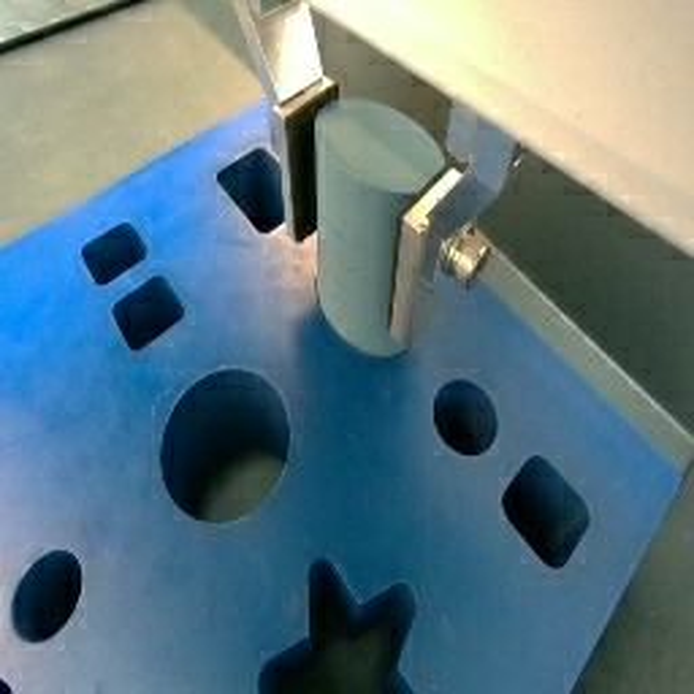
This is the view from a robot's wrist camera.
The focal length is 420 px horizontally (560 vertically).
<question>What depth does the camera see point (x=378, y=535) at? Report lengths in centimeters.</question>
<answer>It's roughly 12.4 centimeters from the lens.</answer>
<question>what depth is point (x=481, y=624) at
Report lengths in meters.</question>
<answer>Roughly 0.114 meters from the viewpoint.</answer>
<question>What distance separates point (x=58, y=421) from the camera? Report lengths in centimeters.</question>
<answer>I'd say 14.0 centimeters.</answer>
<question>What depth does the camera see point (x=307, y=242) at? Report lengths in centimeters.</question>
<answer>17.9 centimeters.</answer>
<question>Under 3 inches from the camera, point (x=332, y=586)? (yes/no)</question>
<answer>No</answer>
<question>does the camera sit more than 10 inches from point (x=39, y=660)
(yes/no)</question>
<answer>No</answer>
